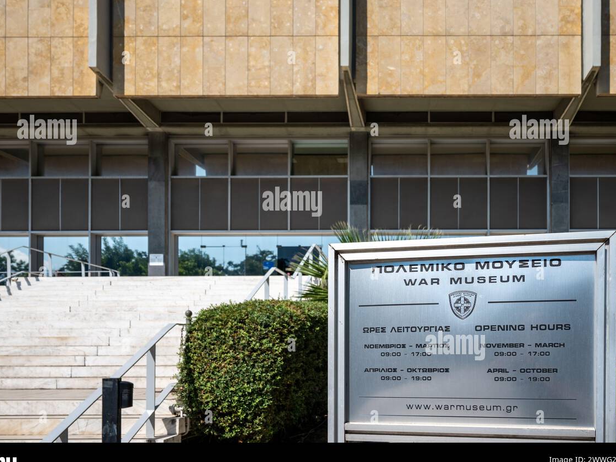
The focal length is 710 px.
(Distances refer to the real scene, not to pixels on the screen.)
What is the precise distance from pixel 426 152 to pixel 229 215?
6775 mm

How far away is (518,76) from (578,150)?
5018 mm

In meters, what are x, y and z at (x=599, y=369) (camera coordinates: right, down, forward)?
(1.75, 0.83, 4.33)

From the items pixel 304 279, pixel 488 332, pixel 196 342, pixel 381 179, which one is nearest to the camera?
pixel 488 332

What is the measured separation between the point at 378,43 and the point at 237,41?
3.93 m

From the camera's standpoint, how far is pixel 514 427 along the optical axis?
14.7 ft

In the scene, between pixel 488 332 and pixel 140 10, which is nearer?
pixel 488 332

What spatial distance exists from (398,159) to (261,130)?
4.59 metres

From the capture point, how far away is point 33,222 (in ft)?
76.8

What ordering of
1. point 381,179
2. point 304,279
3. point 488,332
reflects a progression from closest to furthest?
1. point 488,332
2. point 304,279
3. point 381,179

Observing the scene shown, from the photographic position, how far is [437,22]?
65.2 ft

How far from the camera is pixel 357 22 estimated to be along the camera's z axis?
19.9 metres

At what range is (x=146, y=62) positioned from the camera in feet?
65.1

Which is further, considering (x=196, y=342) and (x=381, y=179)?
(x=381, y=179)

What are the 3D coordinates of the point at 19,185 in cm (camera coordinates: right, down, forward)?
(-964, -150, 2360)

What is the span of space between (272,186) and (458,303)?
19.1m

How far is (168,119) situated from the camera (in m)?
23.0

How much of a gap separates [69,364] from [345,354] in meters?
6.48

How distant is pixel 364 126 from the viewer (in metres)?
22.8

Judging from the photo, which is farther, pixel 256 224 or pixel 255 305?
pixel 256 224

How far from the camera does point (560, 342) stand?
444 cm

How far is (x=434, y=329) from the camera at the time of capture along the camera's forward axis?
15.3ft

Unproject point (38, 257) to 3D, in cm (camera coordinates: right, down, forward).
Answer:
(-900, 88, 2369)
